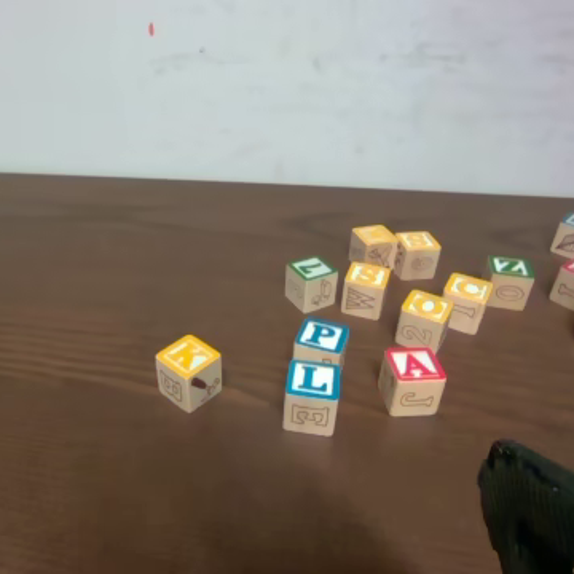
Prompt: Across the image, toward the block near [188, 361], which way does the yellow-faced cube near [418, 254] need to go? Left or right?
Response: left

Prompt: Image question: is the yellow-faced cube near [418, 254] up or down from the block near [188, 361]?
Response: up

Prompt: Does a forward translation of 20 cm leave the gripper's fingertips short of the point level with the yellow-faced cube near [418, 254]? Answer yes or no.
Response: yes

